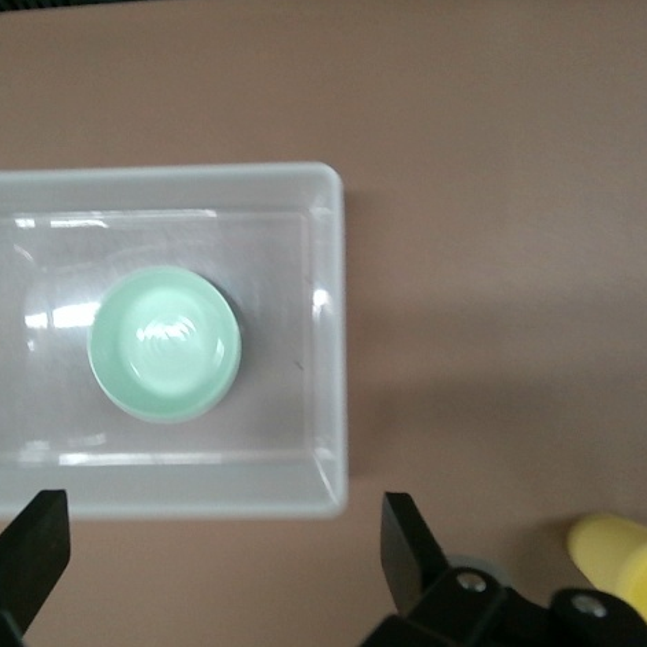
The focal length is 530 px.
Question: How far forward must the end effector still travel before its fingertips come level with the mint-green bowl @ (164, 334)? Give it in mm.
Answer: About 304 millimeters.

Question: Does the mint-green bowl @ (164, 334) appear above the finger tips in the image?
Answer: Yes.

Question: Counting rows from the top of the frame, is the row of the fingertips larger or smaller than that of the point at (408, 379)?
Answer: The row number is larger for the fingertips.

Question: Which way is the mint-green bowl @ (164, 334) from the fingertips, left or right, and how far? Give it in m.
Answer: Best guess: 0.072 meters to the left.

